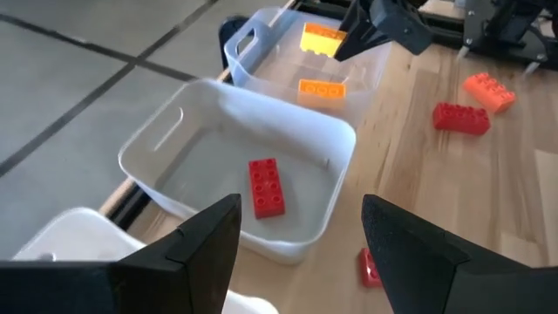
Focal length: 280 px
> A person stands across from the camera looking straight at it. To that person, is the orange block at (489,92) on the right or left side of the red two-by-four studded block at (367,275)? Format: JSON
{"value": "left"}
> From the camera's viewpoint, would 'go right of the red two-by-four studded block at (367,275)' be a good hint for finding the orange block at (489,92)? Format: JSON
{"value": "yes"}
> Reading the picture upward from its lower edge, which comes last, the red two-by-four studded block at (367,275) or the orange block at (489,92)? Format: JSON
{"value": "the orange block"}
